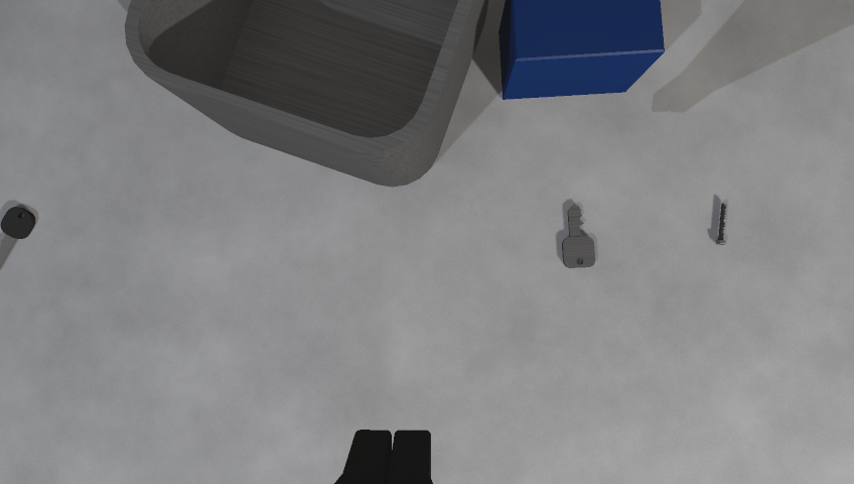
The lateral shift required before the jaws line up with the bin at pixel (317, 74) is 6.2 cm to the left.
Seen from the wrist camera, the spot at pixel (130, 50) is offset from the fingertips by 12.7 cm to the left.
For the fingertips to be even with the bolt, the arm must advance 17.0 cm.
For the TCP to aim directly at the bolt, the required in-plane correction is 17.7 cm to the right and 3.8 cm up.
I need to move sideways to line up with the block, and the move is 8.1 cm to the right.
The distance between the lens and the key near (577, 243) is 28.0 cm.
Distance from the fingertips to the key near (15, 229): 30.9 cm.
